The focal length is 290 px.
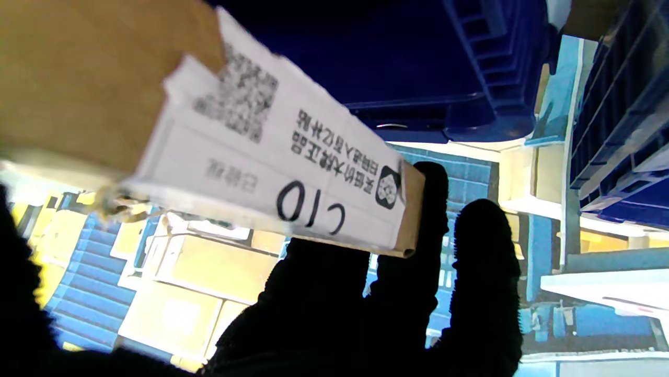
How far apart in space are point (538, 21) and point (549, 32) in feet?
0.063

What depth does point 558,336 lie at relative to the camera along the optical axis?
24.6 cm

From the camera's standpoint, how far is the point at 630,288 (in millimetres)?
248

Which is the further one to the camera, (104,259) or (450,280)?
(104,259)

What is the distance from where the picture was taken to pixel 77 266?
296mm

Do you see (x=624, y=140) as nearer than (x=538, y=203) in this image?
Yes

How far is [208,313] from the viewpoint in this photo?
26.8 cm

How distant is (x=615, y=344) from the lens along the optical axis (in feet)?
0.794

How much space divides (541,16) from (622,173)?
0.124m

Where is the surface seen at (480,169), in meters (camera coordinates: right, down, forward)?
(0.164, -0.024, 0.292)

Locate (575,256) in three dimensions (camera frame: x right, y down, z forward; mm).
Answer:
(236, 59, 262)

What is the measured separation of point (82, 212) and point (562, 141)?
51.6 centimetres

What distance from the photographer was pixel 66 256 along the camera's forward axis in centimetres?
30.0

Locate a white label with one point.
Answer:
(272,156)

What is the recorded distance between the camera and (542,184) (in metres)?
0.284

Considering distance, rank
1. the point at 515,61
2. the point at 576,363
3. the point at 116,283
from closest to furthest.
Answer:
the point at 515,61 < the point at 576,363 < the point at 116,283

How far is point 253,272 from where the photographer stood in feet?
0.903

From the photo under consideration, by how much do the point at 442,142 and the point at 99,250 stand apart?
1.126 feet

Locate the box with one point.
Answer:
(78, 78)
